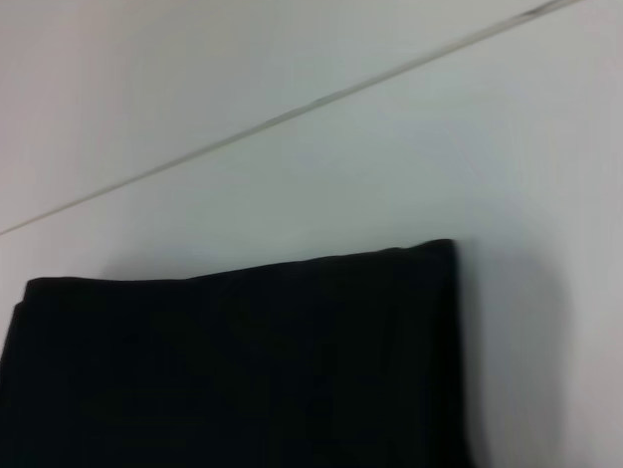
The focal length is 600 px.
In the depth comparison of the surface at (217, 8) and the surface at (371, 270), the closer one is the surface at (371, 270).
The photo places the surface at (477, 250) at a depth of 9.4 inches.
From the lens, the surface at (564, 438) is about 7.8 inches away.
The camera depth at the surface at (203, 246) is 13.1 inches.
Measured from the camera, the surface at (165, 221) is 14.3 inches away.
